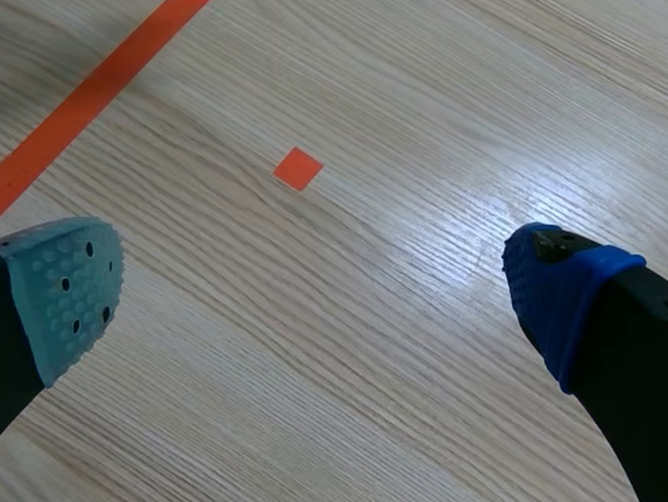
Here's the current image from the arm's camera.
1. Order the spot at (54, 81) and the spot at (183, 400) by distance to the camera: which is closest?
Between the spot at (54, 81) and the spot at (183, 400), the one that comes first in depth is the spot at (183, 400).
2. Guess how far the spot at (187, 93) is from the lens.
From the lens, the spot at (187, 93) is about 29.6 centimetres away.
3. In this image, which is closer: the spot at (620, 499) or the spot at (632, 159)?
In the depth comparison of the spot at (620, 499) and the spot at (632, 159), the closer one is the spot at (620, 499).
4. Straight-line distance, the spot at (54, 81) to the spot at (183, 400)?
A string stretched from the spot at (54, 81) to the spot at (183, 400) would measure 18.8 centimetres.
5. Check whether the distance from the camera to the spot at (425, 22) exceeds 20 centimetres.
Yes.
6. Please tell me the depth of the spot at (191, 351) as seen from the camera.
The depth of the spot at (191, 351) is 25.7 centimetres.
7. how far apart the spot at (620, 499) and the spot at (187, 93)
Taking depth into account, the spot at (620, 499) and the spot at (187, 93) are 30.8 centimetres apart.
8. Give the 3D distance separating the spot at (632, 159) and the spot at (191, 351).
A string stretched from the spot at (632, 159) to the spot at (191, 351) would measure 27.4 centimetres.
